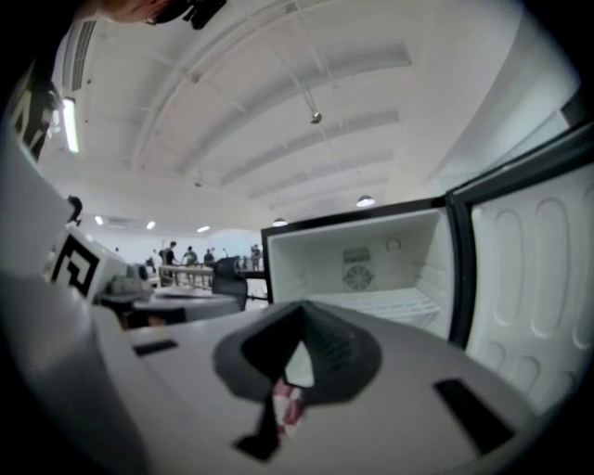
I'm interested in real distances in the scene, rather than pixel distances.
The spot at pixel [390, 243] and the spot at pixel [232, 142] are 360.5 centimeters apart.
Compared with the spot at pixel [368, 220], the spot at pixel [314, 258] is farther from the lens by 25.3 centimeters.
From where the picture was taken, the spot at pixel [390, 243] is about 38.9 centimeters away.
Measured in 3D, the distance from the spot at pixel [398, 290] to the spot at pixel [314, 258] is 29.3 centimeters.
